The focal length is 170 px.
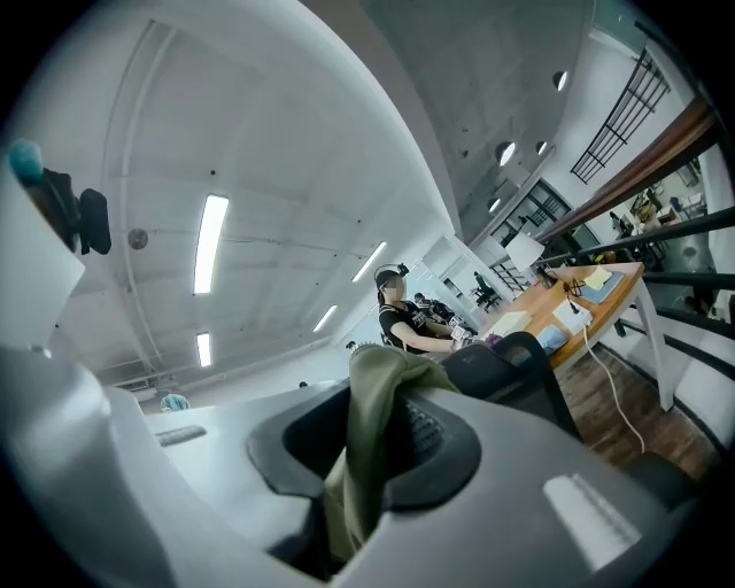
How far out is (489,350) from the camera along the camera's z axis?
1.262 feet

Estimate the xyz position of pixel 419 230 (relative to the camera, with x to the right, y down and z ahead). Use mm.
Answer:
(1369, -1658, 4263)

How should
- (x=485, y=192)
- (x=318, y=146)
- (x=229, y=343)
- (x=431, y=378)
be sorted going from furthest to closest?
(x=485, y=192) → (x=229, y=343) → (x=318, y=146) → (x=431, y=378)

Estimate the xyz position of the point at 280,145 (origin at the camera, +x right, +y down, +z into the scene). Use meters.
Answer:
(-1.113, -1.923, 1.698)

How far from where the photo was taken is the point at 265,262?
311.9cm

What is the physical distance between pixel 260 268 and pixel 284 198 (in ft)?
4.914

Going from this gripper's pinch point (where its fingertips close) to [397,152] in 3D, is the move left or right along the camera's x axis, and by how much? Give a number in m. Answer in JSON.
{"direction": "right", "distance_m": 0.372}

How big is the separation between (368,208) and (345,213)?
2.006ft

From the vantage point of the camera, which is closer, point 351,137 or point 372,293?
point 351,137

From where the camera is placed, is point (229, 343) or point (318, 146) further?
point (229, 343)

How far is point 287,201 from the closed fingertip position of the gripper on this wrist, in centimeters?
307.6

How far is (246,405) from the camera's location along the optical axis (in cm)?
6.0

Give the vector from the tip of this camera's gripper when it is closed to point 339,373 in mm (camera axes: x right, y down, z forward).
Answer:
(-915, 2608, 5344)

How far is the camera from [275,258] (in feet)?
10.538

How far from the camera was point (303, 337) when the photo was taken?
17.873 feet

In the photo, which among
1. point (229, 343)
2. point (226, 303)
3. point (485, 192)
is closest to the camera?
point (226, 303)

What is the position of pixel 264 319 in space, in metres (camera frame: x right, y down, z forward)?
(-2.921, 0.739, 4.521)

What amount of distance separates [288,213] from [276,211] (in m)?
0.231

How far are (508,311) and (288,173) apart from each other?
303.1 centimetres

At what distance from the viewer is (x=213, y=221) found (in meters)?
1.172

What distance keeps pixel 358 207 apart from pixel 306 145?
5.829 ft

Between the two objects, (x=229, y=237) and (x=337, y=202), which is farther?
(x=337, y=202)

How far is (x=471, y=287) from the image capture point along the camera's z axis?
507.1 centimetres

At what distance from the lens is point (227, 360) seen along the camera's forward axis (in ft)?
12.008

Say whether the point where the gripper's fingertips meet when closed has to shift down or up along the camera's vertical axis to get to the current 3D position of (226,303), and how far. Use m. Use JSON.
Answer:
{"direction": "down", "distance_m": 0.157}

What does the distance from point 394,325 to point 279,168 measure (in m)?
2.532

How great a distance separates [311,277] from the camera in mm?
4475
